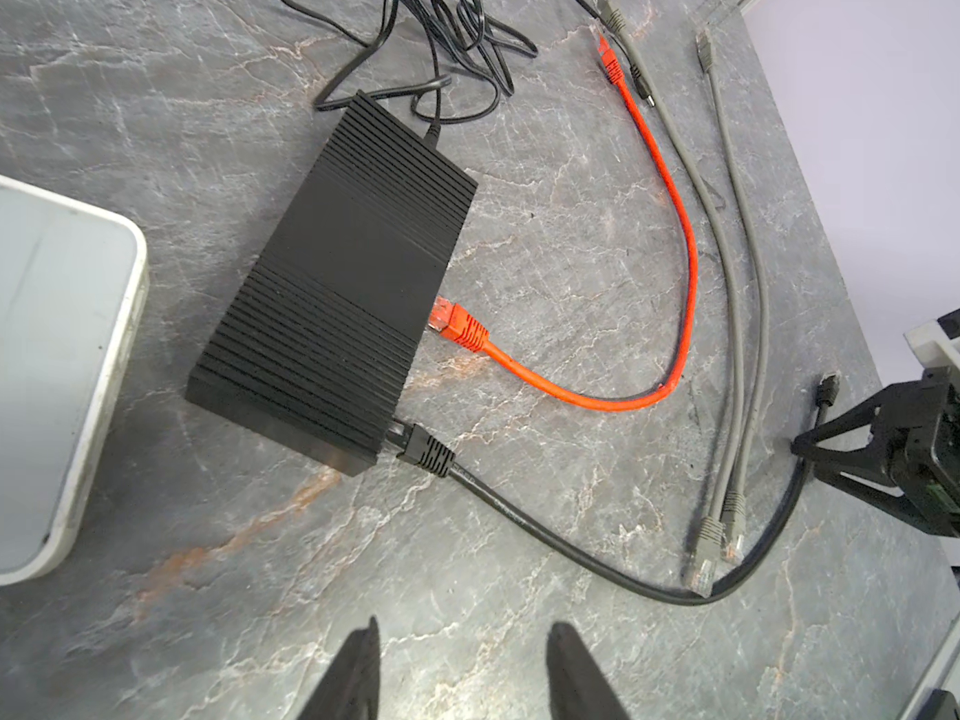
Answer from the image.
Suppose the orange plug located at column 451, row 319 gets carried past the black ribbed rectangular switch to its far side. Would it go left or right across the image?
A) right
B) left
B) left
If you stood behind the lens, would the orange plug be on your right compared to the black ribbed rectangular switch?
A) yes
B) no
A) yes
